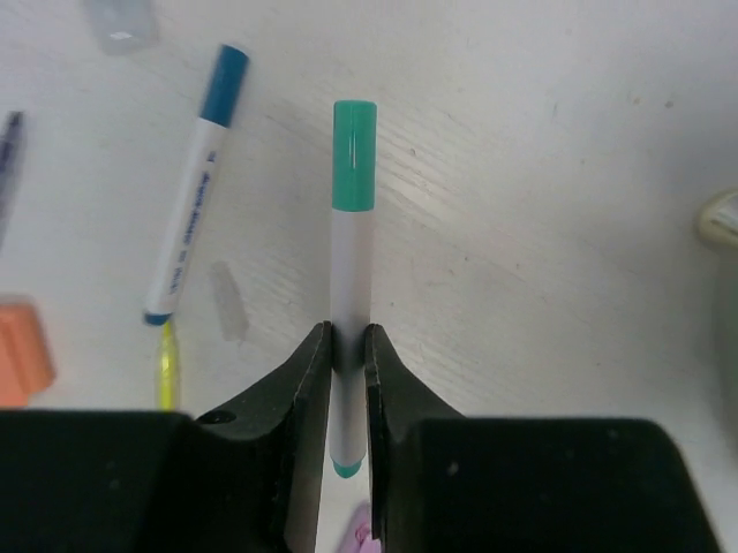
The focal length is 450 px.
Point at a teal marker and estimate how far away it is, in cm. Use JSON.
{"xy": [354, 115], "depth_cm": 12.2}
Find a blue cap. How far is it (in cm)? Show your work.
Pixel: (219, 106)
Edge pixels: (214, 122), (236, 49)
Size in pixels = sqrt((236 - 214)^2 + (122 - 49)^2) = 76 px
True size: about 3.0 cm
Distance from the camera = focal length * true size / size in pixels = 450 * 3.0 / 76 = 17.8 cm
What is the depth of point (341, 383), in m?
0.146
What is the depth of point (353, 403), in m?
0.148
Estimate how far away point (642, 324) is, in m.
0.224
